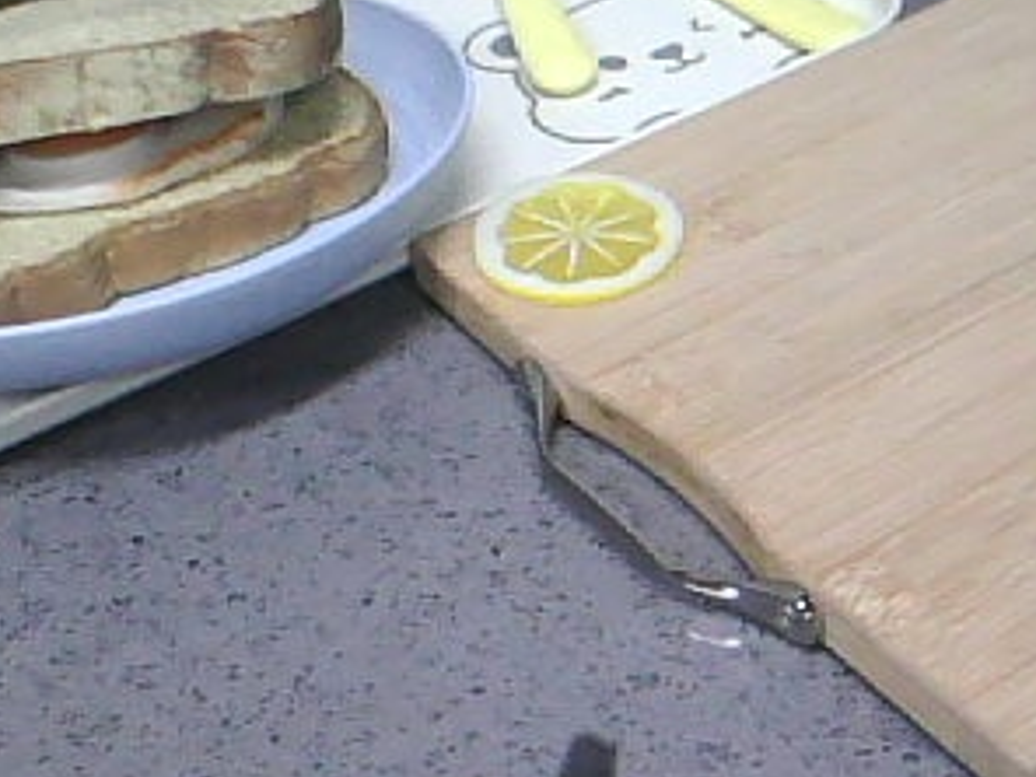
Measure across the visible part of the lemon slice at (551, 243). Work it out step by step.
Real size ≈ 5.6 cm
Edges: (474, 243), (680, 243)
Size in the image = 680 - 474 = 206 px
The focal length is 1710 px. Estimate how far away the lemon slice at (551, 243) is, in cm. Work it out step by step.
Depth = focal length · real size / size in the image = 1710 · 5.6 / 206 = 46.5 cm
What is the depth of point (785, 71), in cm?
54.8
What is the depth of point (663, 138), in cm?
50.1
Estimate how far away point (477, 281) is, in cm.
45.7
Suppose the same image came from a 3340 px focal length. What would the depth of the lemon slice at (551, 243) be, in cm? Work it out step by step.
Depth = focal length · real size / size in the image = 3340 · 5.6 / 206 = 90.8 cm
